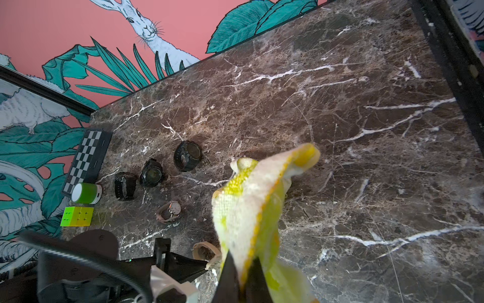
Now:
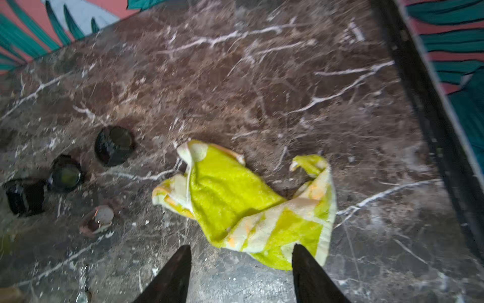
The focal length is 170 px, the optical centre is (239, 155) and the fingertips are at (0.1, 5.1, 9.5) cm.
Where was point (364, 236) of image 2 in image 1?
[414, 273]
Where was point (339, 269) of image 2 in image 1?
[382, 300]
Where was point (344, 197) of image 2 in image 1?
[392, 228]
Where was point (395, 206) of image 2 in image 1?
[454, 247]
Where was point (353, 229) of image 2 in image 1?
[401, 263]
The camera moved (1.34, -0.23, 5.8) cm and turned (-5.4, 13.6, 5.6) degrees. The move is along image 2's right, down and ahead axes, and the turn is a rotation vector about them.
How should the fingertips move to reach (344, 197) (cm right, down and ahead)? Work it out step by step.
In image 1: (392, 228)
Lens distortion: small
Corrected for the turn = (392, 228) rotated by (5.4, -13.6, -5.6) degrees = (332, 189)
Shift in x = 332 − 344 = -12 px
Pixels from centre = 332 − 239 = 93 px
Depth = (focal length × move right − pixels from centre × move ahead) / shift = (170 × 1.34 − 93 × 5.8) / (-12) = (227.8 − 539.4) / (-12) = -311.6 / (-12) = 26.0 cm
Right of the camera ≈ 16.2 cm
Down from the camera ≈ 5.9 cm
From the fingertips = (right, down, depth) − fingertips = (16.2, 5.9, 26.0) − (0.1, 5.1, 9.5) = (16.1, 0.8, 16.5) cm
Between the fingers? no
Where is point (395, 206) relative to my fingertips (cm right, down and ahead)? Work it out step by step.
In image 1: (454, 247)
Lens distortion: small
Corrected for the turn = (454, 247) rotated by (5.4, -13.6, -5.6) degrees = (372, 196)
Shift in x = 372 − 395 = -23 px
Pixels from centre = 372 − 239 = 133 px
Depth = (focal length × move right − pixels from centre × move ahead) / shift = (170 × 1.34 − 133 × 5.8) / (-23) = (227.8 − 771.4) / (-23) = -543.6 / (-23) = 23.6 cm
Right of the camera ≈ 21.8 cm
Down from the camera ≈ 6.6 cm
From the fingertips = (right, down, depth) − fingertips = (21.8, 6.6, 23.6) − (0.1, 5.1, 9.5) = (21.7, 1.5, 14.1) cm
Between the fingers? no
